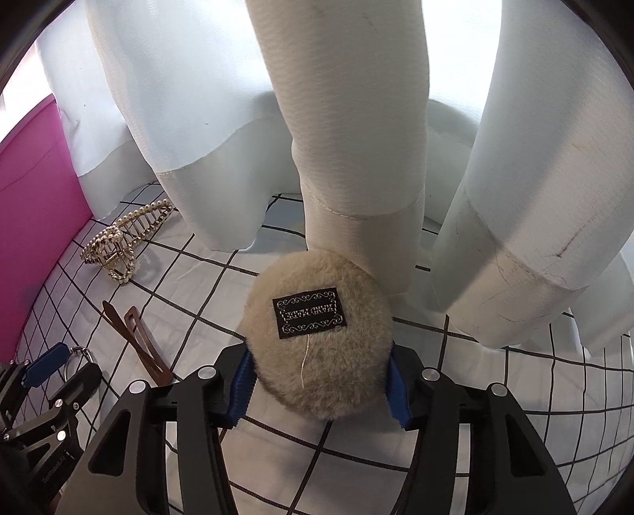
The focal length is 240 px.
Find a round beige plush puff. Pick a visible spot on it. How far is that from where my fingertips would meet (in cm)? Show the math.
Where the fingertips would meet: pixel (320, 336), depth ≈ 12.9 cm
Round beige plush puff: pixel (346, 360), depth ≈ 8.4 cm
Forward = object depth − fingertip depth = 8.4 − 12.9 = -4.5 cm
Right of the fingertips ≈ 0.9 cm
Down from the fingertips ≈ -0.4 cm
Distance = √(forward² + right² + down²) = √((-4.5)² + 0.9² + (-0.4)²) = 4.6 cm
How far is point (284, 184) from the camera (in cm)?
19.2
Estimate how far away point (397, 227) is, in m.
0.086
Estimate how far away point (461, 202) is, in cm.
9.0
